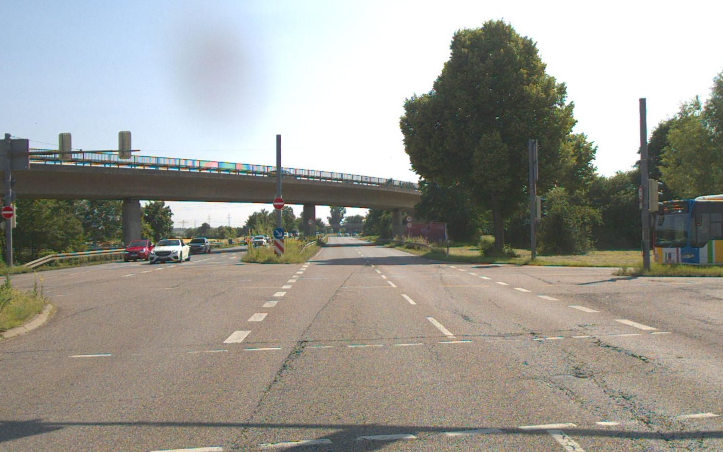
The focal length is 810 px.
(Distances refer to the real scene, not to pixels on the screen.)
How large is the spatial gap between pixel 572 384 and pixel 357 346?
3.49 metres

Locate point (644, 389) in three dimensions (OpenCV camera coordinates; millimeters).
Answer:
(2848, 1567, 8083)

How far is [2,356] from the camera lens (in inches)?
396

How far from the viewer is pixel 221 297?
65.1 feet

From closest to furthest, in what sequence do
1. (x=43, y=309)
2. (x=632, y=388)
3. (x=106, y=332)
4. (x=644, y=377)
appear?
(x=632, y=388) < (x=644, y=377) < (x=106, y=332) < (x=43, y=309)

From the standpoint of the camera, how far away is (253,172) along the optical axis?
78.7 meters

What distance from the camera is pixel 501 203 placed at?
5497cm

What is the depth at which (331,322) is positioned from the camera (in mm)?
14134

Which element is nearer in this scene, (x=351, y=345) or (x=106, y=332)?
(x=351, y=345)

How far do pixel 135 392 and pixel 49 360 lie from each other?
250 cm

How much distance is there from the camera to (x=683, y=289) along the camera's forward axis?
2258 cm

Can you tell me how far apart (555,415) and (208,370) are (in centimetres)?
398

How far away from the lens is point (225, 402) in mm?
7199

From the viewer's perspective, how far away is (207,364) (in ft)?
30.9

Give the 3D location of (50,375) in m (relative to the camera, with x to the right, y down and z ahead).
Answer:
(-3.40, 1.56, 8.79)

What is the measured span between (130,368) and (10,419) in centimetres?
257

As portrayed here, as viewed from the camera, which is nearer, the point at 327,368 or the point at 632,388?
the point at 632,388

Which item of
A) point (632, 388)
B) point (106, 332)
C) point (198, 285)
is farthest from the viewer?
point (198, 285)

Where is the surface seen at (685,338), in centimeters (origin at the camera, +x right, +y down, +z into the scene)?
(478, 158, 1185)

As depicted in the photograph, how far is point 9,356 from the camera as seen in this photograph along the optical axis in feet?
33.1

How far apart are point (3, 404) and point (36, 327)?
6.18m

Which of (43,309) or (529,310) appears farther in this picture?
(529,310)

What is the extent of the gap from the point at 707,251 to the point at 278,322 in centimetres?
2451
